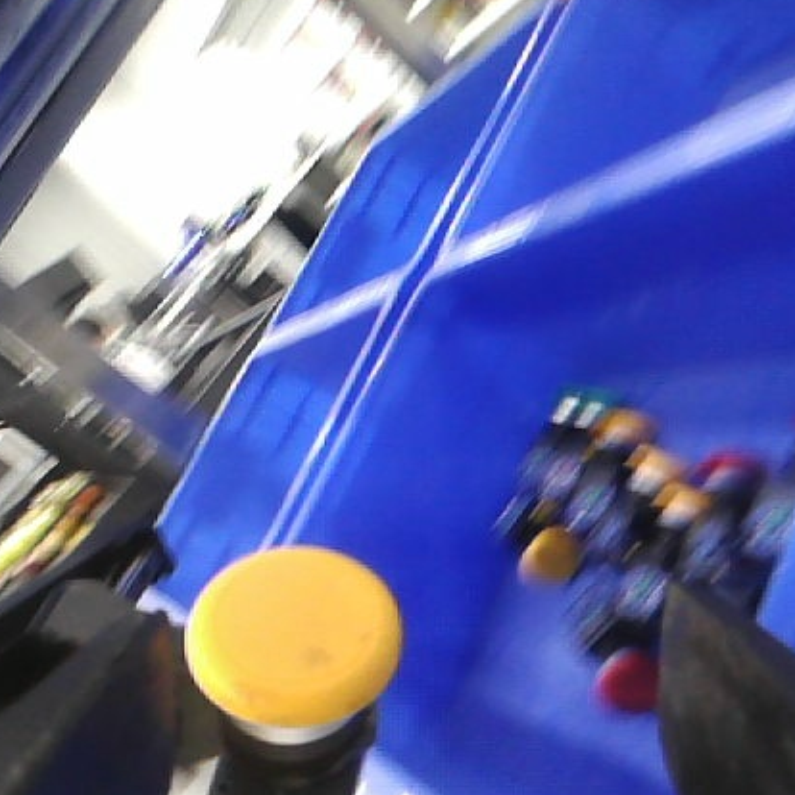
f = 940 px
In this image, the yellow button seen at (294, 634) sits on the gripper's left.
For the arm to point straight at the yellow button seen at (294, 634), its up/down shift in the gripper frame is 2.7 cm down.
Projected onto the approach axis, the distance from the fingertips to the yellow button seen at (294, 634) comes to 4.8 cm.
